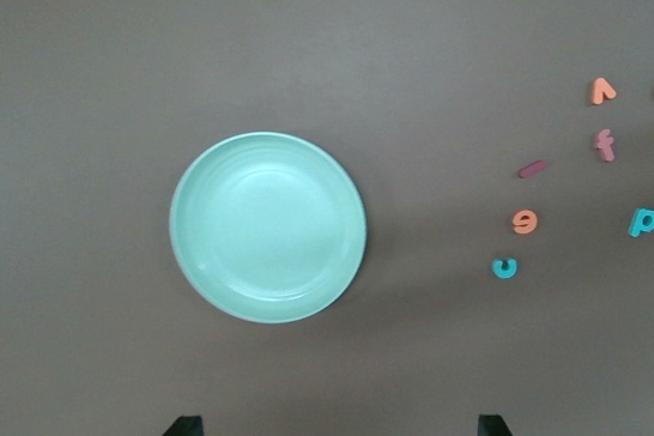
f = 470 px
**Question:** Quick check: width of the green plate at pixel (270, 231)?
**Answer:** 198mm

